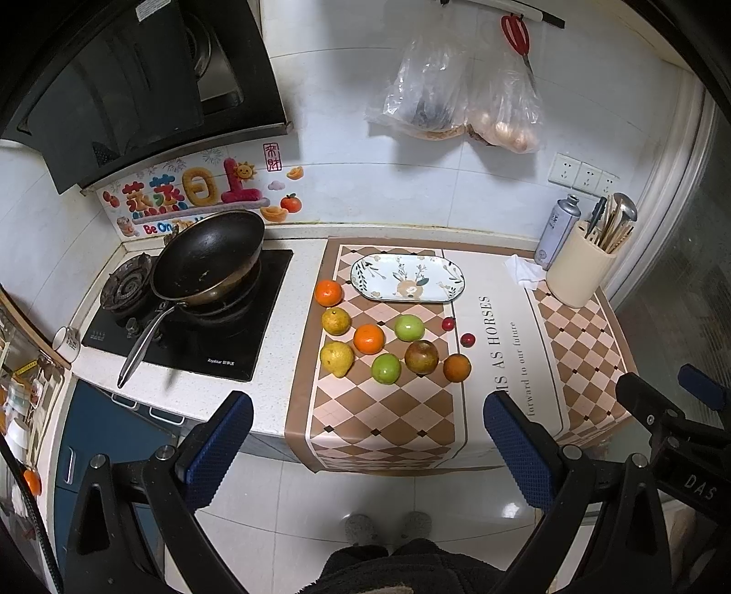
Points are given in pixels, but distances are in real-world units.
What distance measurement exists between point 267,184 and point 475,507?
1.43m

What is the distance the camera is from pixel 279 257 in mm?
738

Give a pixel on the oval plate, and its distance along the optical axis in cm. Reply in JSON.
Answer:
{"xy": [407, 284], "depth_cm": 66.3}

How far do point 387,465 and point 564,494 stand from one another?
57.2 centimetres

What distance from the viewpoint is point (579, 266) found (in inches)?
21.40

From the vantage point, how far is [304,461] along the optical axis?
545 millimetres

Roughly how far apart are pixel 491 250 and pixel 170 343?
91.0 cm

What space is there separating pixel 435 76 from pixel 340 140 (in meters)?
0.28

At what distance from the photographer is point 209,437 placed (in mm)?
76

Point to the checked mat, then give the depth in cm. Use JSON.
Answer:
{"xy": [379, 411], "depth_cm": 48.0}

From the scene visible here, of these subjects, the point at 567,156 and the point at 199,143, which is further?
the point at 567,156

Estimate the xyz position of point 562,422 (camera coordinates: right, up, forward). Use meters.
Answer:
(0.401, -0.231, 0.438)

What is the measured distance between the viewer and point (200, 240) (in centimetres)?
64.3

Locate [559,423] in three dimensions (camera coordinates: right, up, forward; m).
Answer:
(0.394, -0.232, 0.438)

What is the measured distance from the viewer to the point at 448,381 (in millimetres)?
515

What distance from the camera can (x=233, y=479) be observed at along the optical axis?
1.00 metres

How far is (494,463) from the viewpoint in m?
0.56

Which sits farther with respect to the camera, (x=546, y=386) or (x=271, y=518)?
(x=271, y=518)

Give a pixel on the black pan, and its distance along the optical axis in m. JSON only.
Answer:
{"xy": [208, 262], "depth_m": 0.644}
